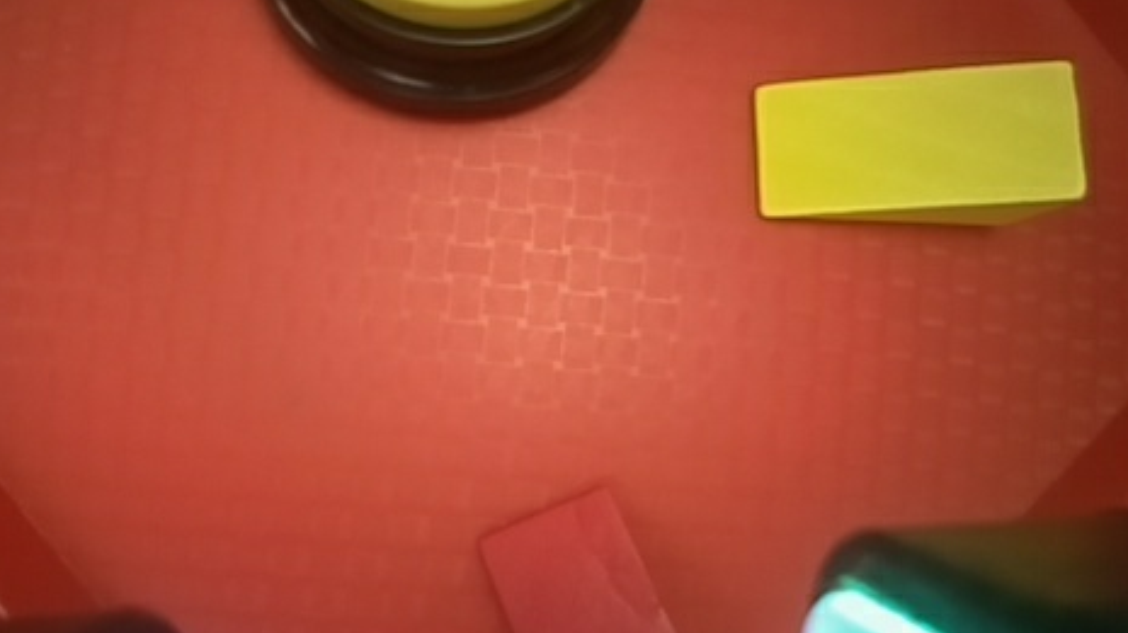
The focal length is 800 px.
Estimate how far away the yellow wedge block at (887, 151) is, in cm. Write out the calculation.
Actual size ≈ 6.8 cm
Edges: (757, 160), (1081, 139)
Size in the image = √((1081 − 757)² + (160 − 139)²) = 325 px
Depth = focal length × actual size / size in the image = 800 × 6.8 / 325 = 16.7 cm
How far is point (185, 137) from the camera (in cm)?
17.2
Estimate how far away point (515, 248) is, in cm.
17.7
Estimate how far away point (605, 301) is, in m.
0.178
